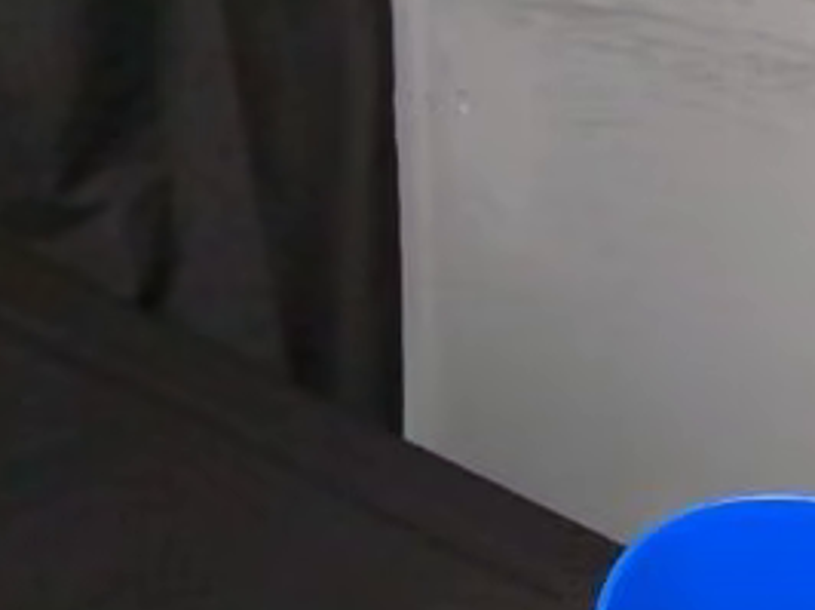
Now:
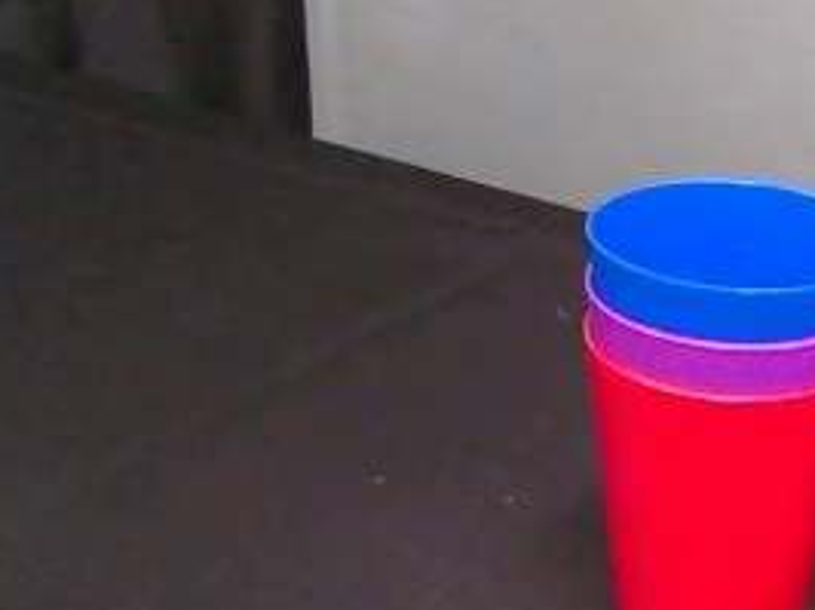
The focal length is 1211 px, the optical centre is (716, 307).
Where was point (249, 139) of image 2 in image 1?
[313, 427]
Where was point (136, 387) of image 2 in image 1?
out of view
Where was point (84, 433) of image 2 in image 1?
out of view
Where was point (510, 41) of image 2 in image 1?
[601, 260]
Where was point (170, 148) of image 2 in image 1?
[231, 442]
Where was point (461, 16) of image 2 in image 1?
[553, 230]
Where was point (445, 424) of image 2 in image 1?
out of view
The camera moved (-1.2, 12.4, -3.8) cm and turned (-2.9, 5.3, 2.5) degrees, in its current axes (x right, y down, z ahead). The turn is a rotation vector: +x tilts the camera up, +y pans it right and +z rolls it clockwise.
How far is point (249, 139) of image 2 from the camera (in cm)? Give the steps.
Match in image 1: (313, 427)
Lens distortion: small
With the camera's turn undone = (313, 427) rotated by (2.9, -5.3, -2.5) degrees = (191, 389)
Shift in y = 389 - 139 = 250 px
Pixels from centre = 389 - 307 = 82 px
Depth = (focal length * move down - pixels from centre * move ahead) / shift = (1211 * 12.4 - 82 * (-3.8)) / 250 = (15016.4 - (-311.6)) / 250 = 15328 / 250 = 61.3 cm
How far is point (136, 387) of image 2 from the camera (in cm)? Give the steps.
Match in image 1: out of view, so can't triangulate
Depth ≈ 38.5 cm
